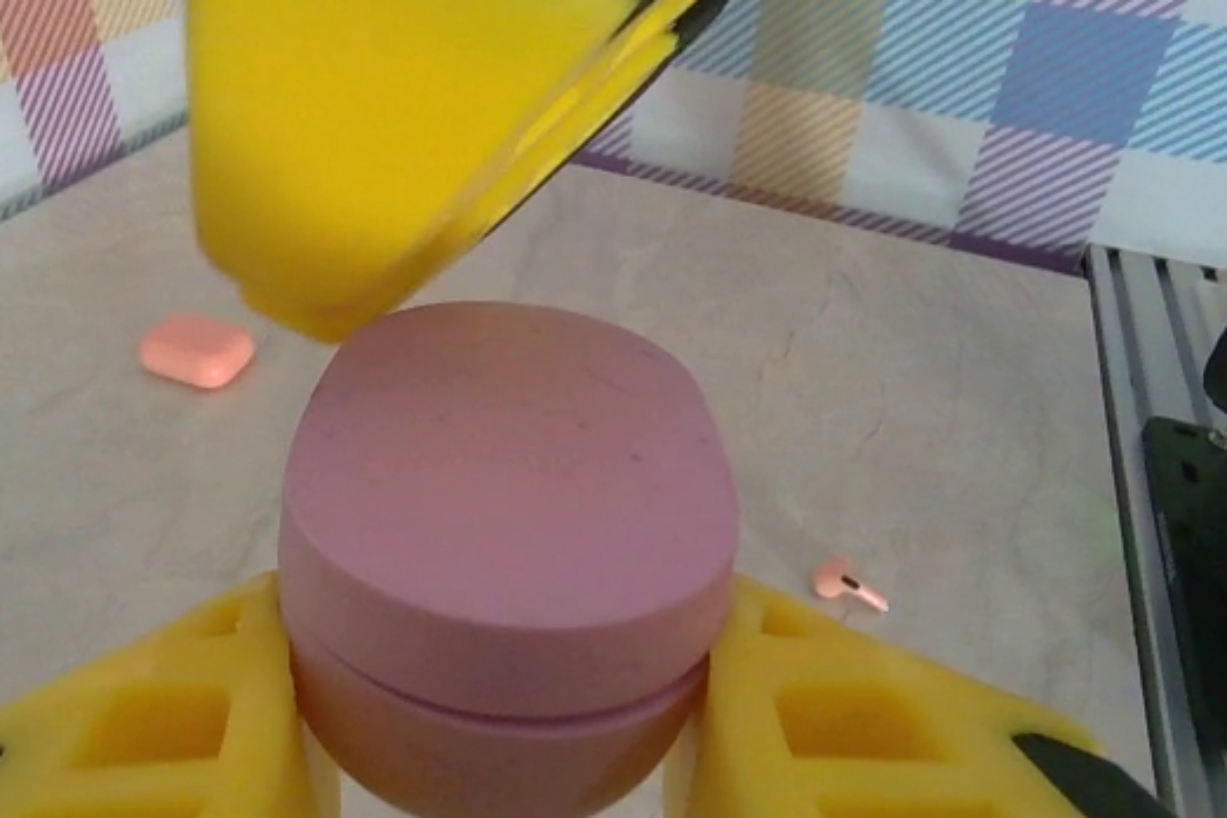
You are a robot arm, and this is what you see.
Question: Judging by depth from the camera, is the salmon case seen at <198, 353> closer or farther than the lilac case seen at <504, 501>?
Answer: farther

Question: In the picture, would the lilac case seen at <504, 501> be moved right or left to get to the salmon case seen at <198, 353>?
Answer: left

